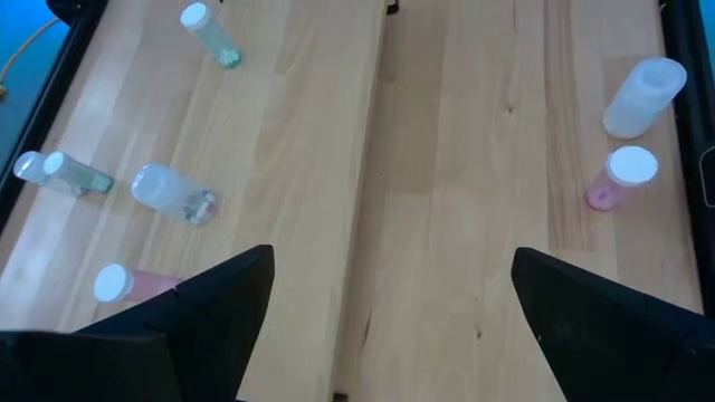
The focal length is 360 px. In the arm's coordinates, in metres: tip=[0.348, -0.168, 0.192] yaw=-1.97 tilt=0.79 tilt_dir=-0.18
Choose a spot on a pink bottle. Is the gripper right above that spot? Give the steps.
Pink bottle: at (629, 171)
Spot straight below the gripper: (428, 329)
Gap right in the picture: about 0.139 m
Gap up in the picture: about 0.088 m
Picture right, in the arm's axes = (cos(yaw), sin(yaw)) = (cos(-1.97), sin(-1.97)) = (-0.389, -0.921)
Picture up, in the arm's axes = (-sin(yaw), cos(yaw)) = (0.921, -0.389)
Move = gap right * picture right + gap up * picture up = 0.139 * (-0.389, -0.921) + 0.088 * (0.921, -0.389) = (0.027, -0.162) m
Target = tip + move = (0.348, -0.168) + (0.027, -0.162) = (0.375, -0.330) m
Distance to move = sqrt(0.027^2 + (-0.162)^2) = 0.164 m
Lined up (within 0.02 m)? 0.164 >= 0.02, so no
